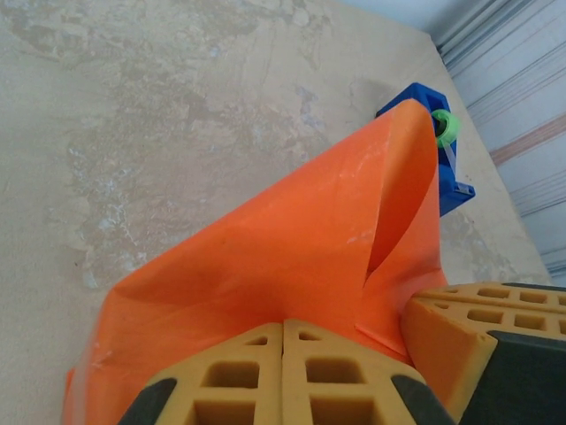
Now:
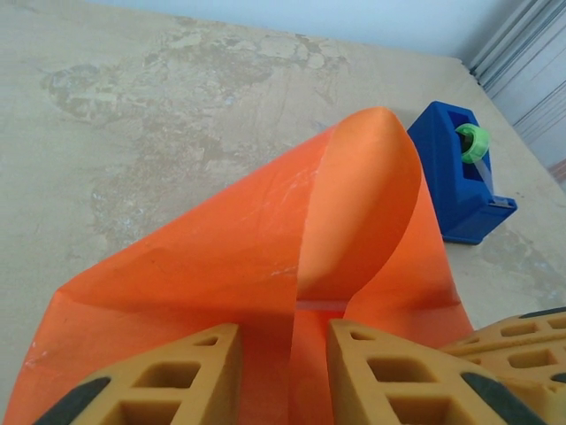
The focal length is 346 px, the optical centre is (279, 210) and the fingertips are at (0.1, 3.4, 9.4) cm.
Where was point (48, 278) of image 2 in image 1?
[24, 244]
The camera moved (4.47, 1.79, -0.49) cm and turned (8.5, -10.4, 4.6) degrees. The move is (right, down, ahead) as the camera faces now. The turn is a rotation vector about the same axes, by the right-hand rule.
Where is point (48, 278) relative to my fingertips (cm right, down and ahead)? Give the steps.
In image 1: (24, 244)
Lens distortion: small
With the camera's turn undone = (24, 244) rotated by (-8.5, 10.4, -4.6) degrees = (110, 307)
Parallax in x = 110 - 48 = 62 px
Pixels from centre = 110 - 279 = -169 px
Depth = (focal length × move right - pixels from centre × move ahead) / parallax = (346 × 4.47 - (-169) × (-0.49)) / 62 = (1546.62 - 82.81) / 62 = 1463.81 / 62 = 23.6 cm
Right of the camera ≈ -16.0 cm
Down from the camera ≈ 4.7 cm
From the fingertips = (right, down, depth) - fingertips = (-16.0, 4.7, 23.6) - (0.1, 3.4, 9.4) = (-16.1, 1.3, 14.2) cm
Between the fingers? no
